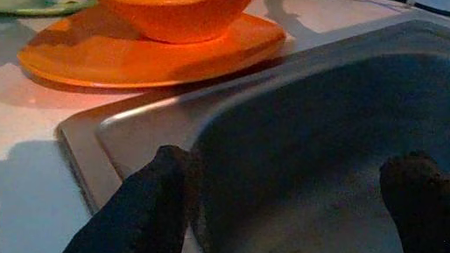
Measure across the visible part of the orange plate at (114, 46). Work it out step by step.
True span ~ 22.1 cm
Edges: (29, 42), (272, 55)
Apparent span = sqrt((272 - 29)**2 + (55 - 42)**2) = 243 px
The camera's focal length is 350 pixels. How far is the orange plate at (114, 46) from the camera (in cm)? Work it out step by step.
Distance = focal length * true span / apparent span = 350 * 22.1 / 243 = 31.8 cm
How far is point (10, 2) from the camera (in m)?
0.424
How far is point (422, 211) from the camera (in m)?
0.084
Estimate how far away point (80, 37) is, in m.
0.347
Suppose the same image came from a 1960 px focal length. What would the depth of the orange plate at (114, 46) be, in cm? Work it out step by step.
Distance = focal length * true span / apparent span = 1960 * 22.1 / 243 = 178.3 cm
